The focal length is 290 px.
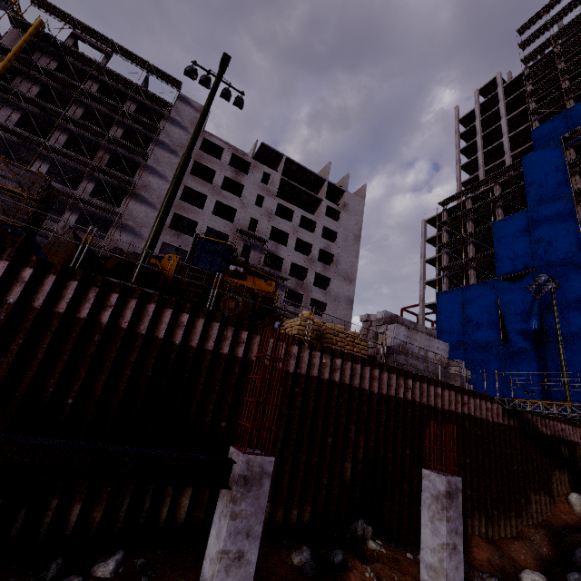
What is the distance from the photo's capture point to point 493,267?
39.3m

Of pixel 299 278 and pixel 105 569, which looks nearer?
pixel 105 569

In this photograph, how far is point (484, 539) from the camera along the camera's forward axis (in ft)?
40.8

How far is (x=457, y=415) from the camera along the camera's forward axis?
14.0m

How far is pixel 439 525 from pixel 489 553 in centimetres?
905

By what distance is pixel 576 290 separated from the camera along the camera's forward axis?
1101 inches

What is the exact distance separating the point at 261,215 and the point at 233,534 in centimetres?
3820

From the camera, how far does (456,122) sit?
58.0 metres

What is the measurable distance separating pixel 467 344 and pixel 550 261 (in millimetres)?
12275

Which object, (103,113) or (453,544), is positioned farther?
(103,113)

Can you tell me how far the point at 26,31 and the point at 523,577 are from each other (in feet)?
182

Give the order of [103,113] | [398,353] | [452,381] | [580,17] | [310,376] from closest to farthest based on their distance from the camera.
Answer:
1. [310,376]
2. [398,353]
3. [452,381]
4. [103,113]
5. [580,17]

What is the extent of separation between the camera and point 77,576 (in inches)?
227

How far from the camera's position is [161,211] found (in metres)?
10.1

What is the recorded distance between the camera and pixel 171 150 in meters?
35.6

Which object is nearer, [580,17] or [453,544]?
[453,544]

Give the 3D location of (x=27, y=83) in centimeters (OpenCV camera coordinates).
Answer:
(-2694, -2117, 2978)

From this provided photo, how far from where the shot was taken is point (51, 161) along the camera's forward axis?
29188 mm

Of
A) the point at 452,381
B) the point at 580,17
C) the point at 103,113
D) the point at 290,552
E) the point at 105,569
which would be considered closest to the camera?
the point at 105,569

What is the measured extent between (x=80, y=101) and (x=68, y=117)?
3.77 m

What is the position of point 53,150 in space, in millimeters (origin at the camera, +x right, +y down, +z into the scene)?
(-23469, -13866, 28719)

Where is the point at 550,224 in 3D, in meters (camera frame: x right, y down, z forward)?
(28.50, -7.21, 31.83)

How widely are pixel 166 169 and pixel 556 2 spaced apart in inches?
2608
